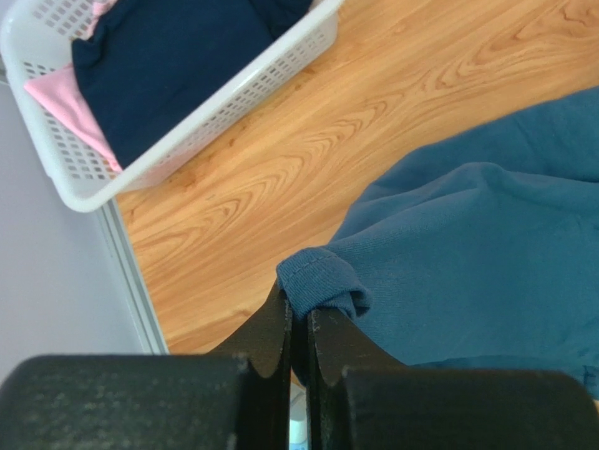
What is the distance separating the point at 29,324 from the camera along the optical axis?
42.8 cm

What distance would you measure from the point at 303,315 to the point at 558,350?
302 millimetres

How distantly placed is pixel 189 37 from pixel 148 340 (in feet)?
1.21

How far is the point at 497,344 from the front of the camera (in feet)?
1.03

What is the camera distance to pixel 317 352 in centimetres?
7.8

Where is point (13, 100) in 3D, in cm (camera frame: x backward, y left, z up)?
(-55.2, 39.0, 17.0)

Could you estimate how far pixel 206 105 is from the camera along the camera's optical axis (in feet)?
1.14

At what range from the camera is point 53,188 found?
0.54 m

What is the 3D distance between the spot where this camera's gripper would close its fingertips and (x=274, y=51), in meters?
0.24

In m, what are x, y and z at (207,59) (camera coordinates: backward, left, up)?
(-0.429, 0.097, 0.175)

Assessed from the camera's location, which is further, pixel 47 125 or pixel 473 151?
pixel 47 125

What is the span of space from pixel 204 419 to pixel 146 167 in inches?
14.59

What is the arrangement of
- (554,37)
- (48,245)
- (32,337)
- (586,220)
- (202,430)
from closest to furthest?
1. (202,430)
2. (586,220)
3. (554,37)
4. (32,337)
5. (48,245)

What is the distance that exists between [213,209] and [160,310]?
0.456ft

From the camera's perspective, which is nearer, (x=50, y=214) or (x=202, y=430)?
(x=202, y=430)

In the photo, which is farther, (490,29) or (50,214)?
(50,214)

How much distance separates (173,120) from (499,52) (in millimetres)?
326

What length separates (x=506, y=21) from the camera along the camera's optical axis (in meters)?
0.36

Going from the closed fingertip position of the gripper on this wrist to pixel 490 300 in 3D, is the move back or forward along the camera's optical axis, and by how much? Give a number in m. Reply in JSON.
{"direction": "forward", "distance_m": 0.160}

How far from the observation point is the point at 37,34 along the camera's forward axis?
46.6 centimetres

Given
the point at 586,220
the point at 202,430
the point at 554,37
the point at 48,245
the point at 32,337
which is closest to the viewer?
the point at 202,430

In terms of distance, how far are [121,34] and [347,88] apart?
26.8 cm

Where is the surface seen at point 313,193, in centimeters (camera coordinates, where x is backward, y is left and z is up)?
(-42.2, -1.5, 3.3)

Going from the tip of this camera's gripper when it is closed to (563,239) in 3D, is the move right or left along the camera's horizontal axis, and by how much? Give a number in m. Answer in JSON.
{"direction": "right", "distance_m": 0.205}

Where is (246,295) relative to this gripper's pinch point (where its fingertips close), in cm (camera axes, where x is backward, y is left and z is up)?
(-29.4, 5.9, -5.6)

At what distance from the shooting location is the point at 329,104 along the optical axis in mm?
421

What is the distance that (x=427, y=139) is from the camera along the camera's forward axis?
383mm
